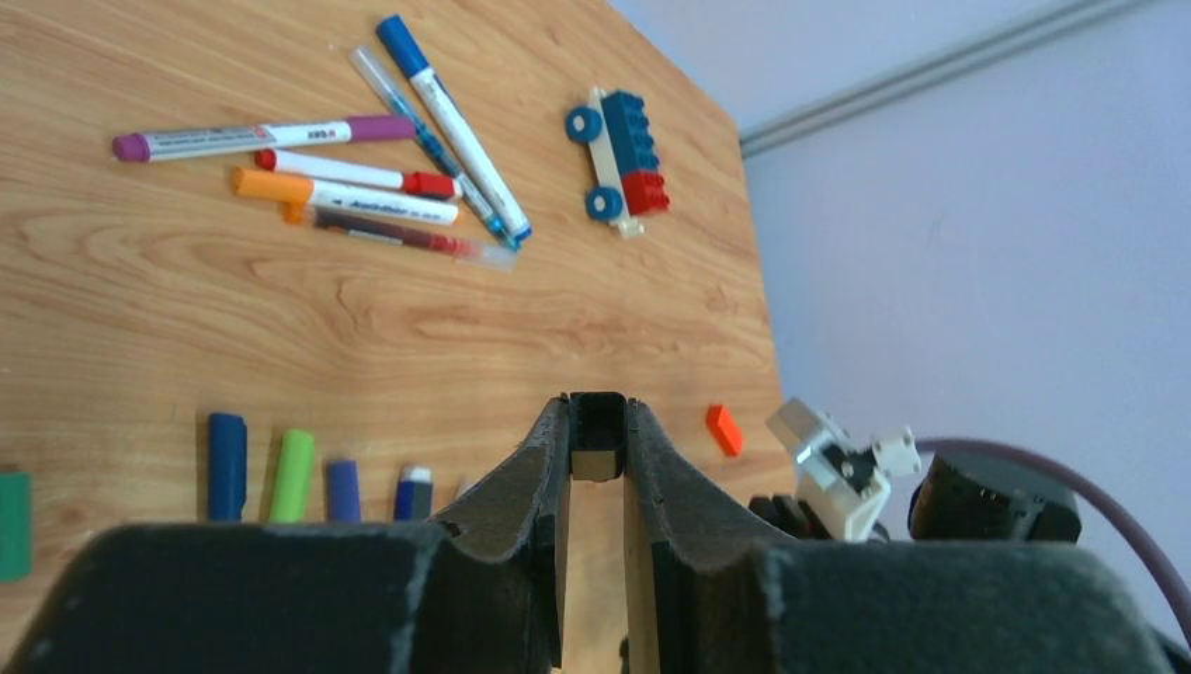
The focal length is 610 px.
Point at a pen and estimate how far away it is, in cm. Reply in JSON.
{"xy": [365, 63], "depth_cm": 31.9}
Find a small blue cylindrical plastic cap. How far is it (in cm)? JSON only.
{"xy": [395, 35], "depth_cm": 33.4}
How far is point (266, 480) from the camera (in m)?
0.242
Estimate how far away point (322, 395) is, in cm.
26.8
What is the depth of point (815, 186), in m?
0.821
